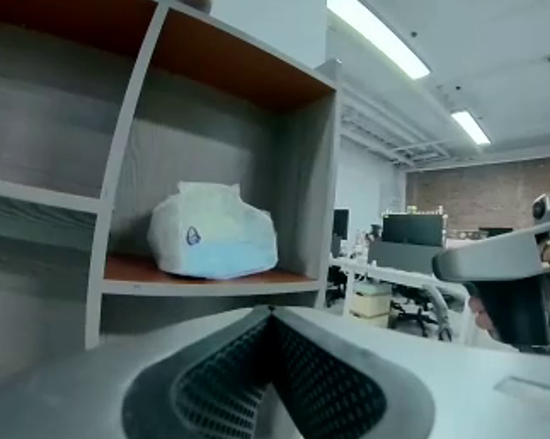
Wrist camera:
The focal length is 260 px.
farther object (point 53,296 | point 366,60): point 366,60
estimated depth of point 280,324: 4.0 inches
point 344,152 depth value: 164.4 inches
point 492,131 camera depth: 126.3 inches
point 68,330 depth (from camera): 10.5 inches
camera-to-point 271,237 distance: 12.2 inches
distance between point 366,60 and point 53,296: 117.8 inches
